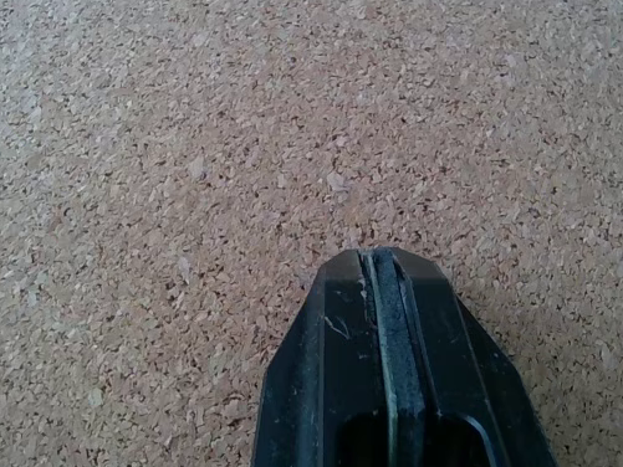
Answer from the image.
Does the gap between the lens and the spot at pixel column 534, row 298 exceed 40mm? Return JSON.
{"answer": true}
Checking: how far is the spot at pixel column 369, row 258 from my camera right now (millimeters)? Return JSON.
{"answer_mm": 90}
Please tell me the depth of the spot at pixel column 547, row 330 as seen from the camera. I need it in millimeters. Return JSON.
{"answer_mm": 100}
